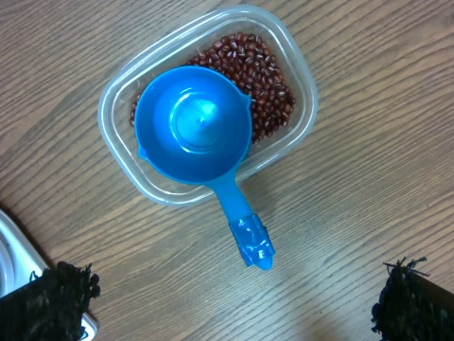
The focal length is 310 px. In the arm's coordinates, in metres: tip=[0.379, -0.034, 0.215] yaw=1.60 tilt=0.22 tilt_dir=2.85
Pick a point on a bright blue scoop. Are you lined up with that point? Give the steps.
Bright blue scoop: pixel (191, 117)
Going straight down, the gripper lands at: (225, 173)
Gap right in the image: about -0.029 m
Gap up in the image: about 0.040 m
Image right, in the arm's axes = (cos(yaw), sin(yaw)) = (cos(1.60), sin(1.60)) = (-0.029, 1.000)
Image up, in the arm's axes = (-sin(yaw), cos(yaw)) = (-1.000, -0.029)
Move = gap right * image right + gap up * image up = -0.029 * (-0.029, 1.000) + 0.040 * (-1.000, -0.029) = (-0.039, -0.030) m
Target = tip + move = (0.379, -0.034) + (-0.039, -0.030) = (0.340, -0.064) m
Length of the move = sqrt((-0.039)^2 + (-0.030)^2) = 0.049 m
Lined up (within 0.02 m)? 0.049 >= 0.02, so no
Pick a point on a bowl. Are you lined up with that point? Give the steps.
Bowl: pixel (246, 19)
Going straight down, the gripper lands at: (225, 173)
Gap right in the image: about 0.015 m
Gap up in the image: about 0.112 m
Image right, in the arm's axes = (cos(yaw), sin(yaw)) = (cos(1.60), sin(1.60)) = (-0.029, 1.000)
Image up, in the arm's axes = (-sin(yaw), cos(yaw)) = (-1.000, -0.029)
Move = gap right * image right + gap up * image up = 0.015 * (-0.029, 1.000) + 0.112 * (-1.000, -0.029) = (-0.112, 0.012) m
Target = tip + move = (0.379, -0.034) + (-0.112, 0.012) = (0.267, -0.022) m
Length of the move = sqrt((-0.112)^2 + 0.012^2) = 0.113 m
Lined up (within 0.02 m)? 0.113 >= 0.02, so no
